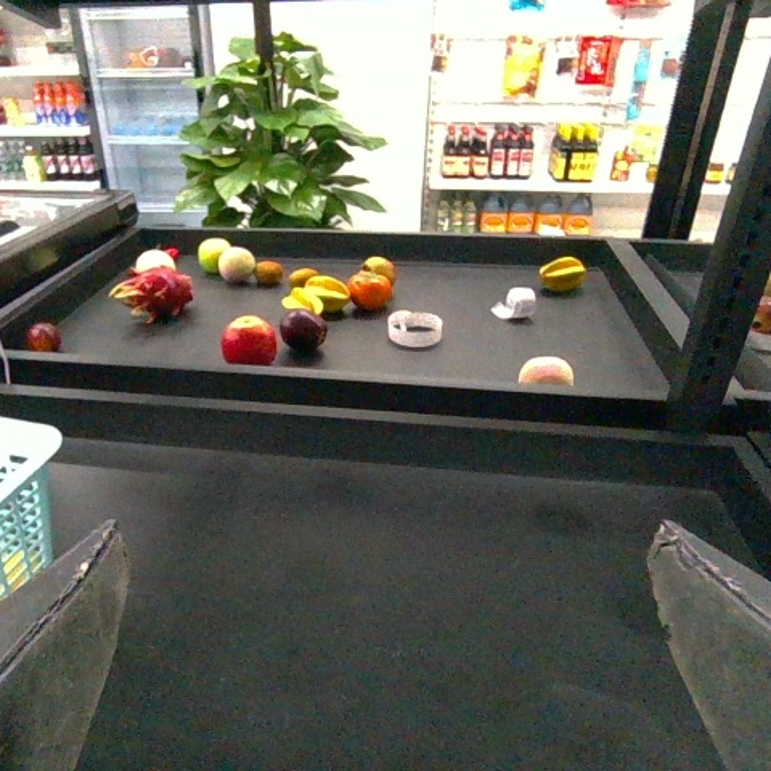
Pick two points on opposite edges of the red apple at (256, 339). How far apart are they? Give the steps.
Actual span ≈ 8.9 cm
Edge pixels: (222, 338), (275, 341)
Apparent span = sqrt((275 - 222)^2 + (341 - 338)^2) = 53 px
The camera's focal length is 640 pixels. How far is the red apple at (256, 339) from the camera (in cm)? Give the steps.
Distance from the camera = focal length * actual span / apparent span = 640 * 8.9 / 53 = 107.5 cm
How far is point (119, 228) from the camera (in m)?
1.57
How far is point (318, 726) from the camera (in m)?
0.54
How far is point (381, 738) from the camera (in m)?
0.53
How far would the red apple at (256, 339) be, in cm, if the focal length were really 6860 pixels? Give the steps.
Distance from the camera = focal length * actual span / apparent span = 6860 * 8.9 / 53 = 1152.0 cm
